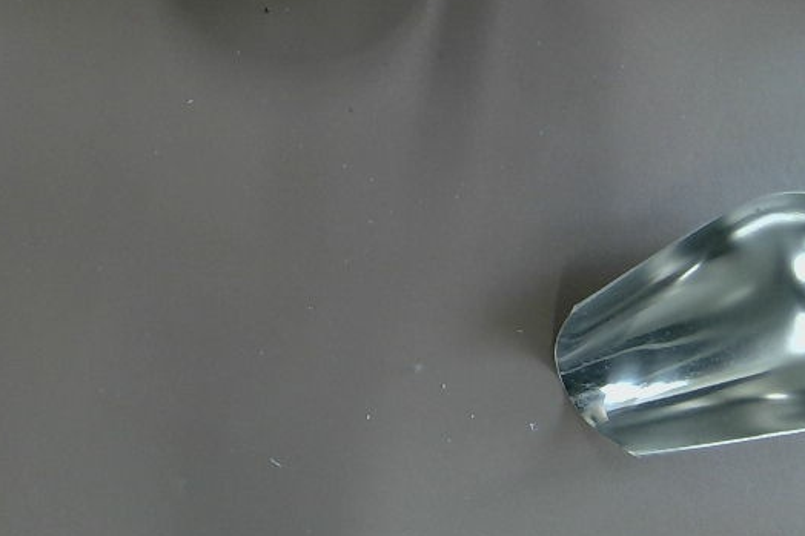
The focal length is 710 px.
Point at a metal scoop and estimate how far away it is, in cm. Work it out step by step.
Pixel: (732, 340)
Opposite edges: (703, 228), (737, 440)
Span in pixels = √((737 - 703)² + (440 - 228)²) = 215 px
Physical span ≈ 9.5 cm
Distance from the camera = focal length · physical span / span in pixels = 710 · 9.5 / 215 = 31.4 cm
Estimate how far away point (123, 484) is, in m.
0.325
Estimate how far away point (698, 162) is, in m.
0.341
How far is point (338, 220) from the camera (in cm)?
33.9
